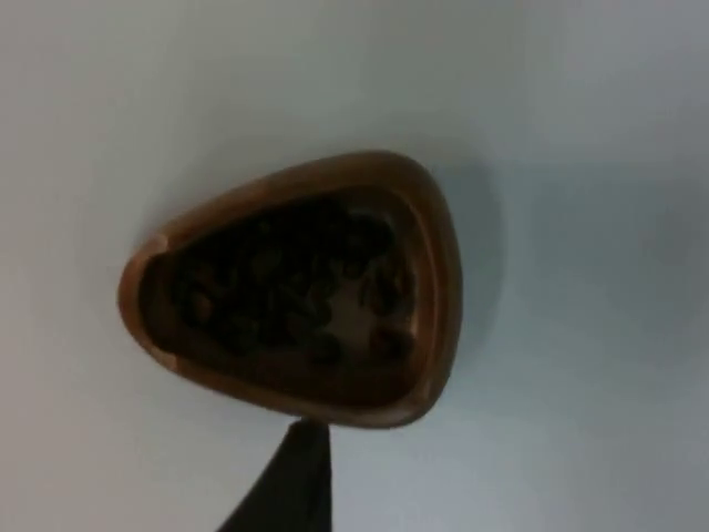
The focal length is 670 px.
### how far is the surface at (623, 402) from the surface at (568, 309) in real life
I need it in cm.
3.2 cm

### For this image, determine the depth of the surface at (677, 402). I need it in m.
0.202 m

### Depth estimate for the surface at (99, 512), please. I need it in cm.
21.4 cm

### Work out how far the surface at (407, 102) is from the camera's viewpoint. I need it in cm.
19.8 cm

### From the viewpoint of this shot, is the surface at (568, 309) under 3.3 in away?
no

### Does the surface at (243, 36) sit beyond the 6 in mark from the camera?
yes

